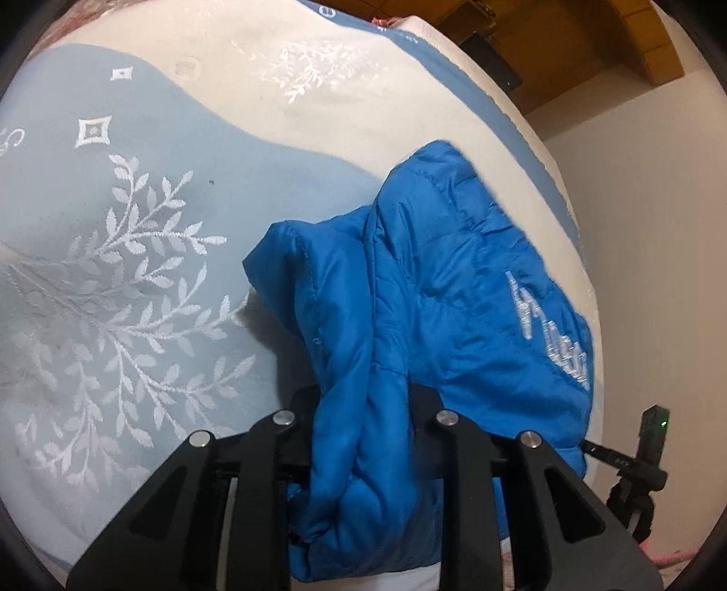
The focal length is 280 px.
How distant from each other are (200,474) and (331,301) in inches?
2.65

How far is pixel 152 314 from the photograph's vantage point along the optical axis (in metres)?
0.107

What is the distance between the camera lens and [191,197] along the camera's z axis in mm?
129

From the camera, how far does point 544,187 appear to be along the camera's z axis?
0.565m

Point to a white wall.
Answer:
(654,227)

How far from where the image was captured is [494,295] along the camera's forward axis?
0.505 ft

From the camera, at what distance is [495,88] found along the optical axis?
730 millimetres

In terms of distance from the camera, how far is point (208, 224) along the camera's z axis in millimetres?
133

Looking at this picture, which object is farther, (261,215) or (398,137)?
(398,137)

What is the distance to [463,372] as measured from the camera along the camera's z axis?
0.128 m

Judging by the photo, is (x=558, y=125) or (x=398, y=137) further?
(x=558, y=125)

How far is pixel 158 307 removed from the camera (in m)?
0.109

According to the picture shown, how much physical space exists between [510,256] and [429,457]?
0.535 ft

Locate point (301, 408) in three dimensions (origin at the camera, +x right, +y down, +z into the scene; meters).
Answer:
(-0.020, 0.036, 0.084)

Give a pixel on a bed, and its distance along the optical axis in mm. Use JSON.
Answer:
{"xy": [136, 191], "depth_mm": 102}

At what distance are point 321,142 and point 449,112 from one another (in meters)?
0.259

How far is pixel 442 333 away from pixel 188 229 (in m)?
0.142

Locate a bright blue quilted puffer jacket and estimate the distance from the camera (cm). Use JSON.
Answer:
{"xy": [454, 282], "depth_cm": 13.8}

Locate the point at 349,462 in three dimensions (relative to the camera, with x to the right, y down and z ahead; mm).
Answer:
(-4, 47, 71)

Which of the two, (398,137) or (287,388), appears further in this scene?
(398,137)
